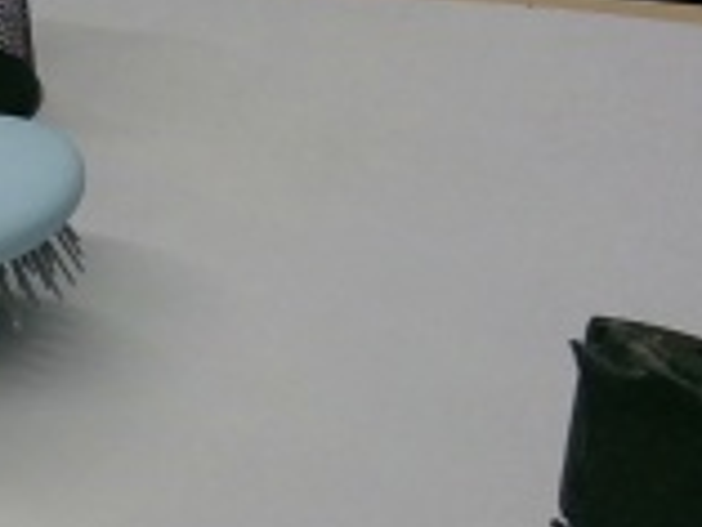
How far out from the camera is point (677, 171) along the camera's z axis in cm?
35.7

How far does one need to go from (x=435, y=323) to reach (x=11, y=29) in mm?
179

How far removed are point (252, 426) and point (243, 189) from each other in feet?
0.358

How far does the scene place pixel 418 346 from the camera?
0.882ft

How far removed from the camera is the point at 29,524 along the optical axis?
0.665 ft

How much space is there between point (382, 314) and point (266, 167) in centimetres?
8.4

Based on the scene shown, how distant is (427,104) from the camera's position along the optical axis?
0.384 m

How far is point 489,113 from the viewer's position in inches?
14.98

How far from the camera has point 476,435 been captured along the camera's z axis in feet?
0.800

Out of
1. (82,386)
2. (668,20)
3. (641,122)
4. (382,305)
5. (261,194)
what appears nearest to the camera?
(82,386)

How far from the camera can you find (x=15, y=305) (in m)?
0.262

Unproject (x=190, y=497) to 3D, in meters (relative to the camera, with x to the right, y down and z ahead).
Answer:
(-0.036, 0.053, 0.216)

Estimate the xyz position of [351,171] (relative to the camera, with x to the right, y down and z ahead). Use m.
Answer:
(-0.002, -0.031, 0.339)

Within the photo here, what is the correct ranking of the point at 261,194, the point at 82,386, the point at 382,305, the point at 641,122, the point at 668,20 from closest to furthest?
the point at 82,386 < the point at 382,305 < the point at 261,194 < the point at 641,122 < the point at 668,20

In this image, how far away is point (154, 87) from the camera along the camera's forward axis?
0.380 meters

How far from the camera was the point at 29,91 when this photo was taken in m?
0.349

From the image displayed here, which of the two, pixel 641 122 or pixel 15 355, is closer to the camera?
pixel 15 355

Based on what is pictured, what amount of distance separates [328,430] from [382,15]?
25.9 cm

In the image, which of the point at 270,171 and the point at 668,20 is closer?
the point at 270,171

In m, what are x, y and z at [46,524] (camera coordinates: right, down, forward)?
(-0.066, 0.058, 0.203)

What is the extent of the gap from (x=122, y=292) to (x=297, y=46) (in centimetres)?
18.2

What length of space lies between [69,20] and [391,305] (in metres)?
0.237

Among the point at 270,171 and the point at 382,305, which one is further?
the point at 270,171
